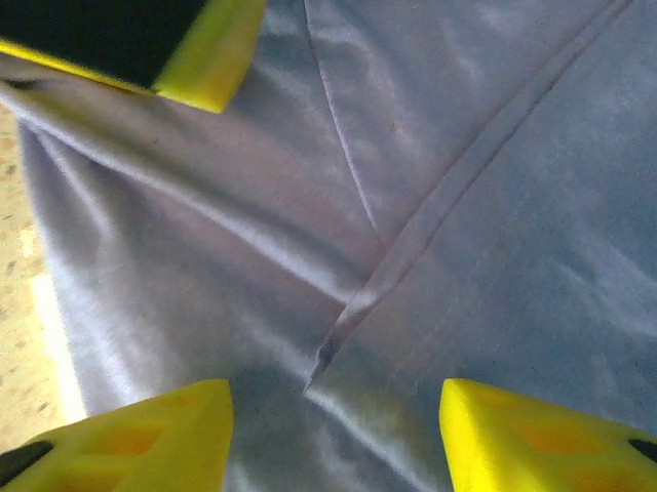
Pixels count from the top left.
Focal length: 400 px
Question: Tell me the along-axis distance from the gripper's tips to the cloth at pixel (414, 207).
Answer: 4.1 centimeters

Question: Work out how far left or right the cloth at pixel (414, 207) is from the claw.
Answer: right: 2.3 centimeters

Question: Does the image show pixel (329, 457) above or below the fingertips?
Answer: below

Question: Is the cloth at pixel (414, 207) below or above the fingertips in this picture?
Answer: above

